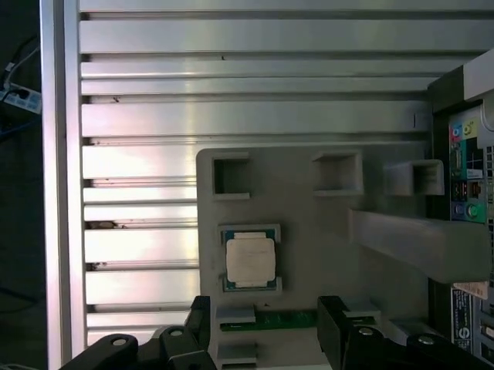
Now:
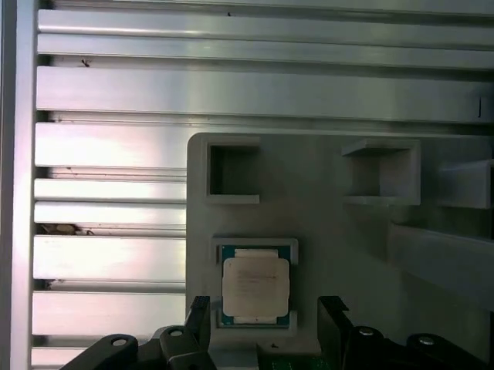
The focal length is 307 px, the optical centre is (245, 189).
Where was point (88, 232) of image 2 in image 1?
[123, 226]
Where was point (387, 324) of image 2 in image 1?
[351, 285]
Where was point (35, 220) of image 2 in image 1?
[85, 219]
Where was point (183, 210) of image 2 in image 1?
[195, 207]
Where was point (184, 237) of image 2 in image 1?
[196, 226]
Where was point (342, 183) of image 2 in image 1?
[312, 181]
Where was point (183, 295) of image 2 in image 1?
[197, 270]
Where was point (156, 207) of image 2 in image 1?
[174, 205]
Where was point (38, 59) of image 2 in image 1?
[82, 99]
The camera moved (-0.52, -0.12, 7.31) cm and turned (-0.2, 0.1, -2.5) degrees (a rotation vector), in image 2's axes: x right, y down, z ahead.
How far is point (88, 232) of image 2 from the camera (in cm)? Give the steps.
In image 1: (123, 226)
Lens distortion: small
With the camera's turn undone = (123, 226) rotated by (0.2, -0.1, 2.5) degrees = (121, 220)
Disparity in x = 121 − 88 = 33 px
Pixels from centre = 121 − 245 = -124 px
Depth = (focal length × move right − pixels from centre × move ahead) / disparity = (307 × (-0.52) − (-124) × 7.31) / 33 = (-159.64 − (-906.44)) / 33 = 746.8 / 33 = 22.6 cm
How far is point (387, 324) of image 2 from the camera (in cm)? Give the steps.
In image 1: (351, 285)
Lens distortion: small
With the camera's turn undone = (351, 285) rotated by (0.2, -0.1, 2.5) degrees = (346, 288)
Disparity in x = 346 − 387 = -41 px
Pixels from centre = 346 − 245 = 101 px
Depth = (focal length × move right − pixels from centre × move ahead) / disparity = (307 × (-0.52) − 101 × 7.31) / (-41) = (-159.64 − 738.31) / (-41) = -897.95 / (-41) = 21.9 cm
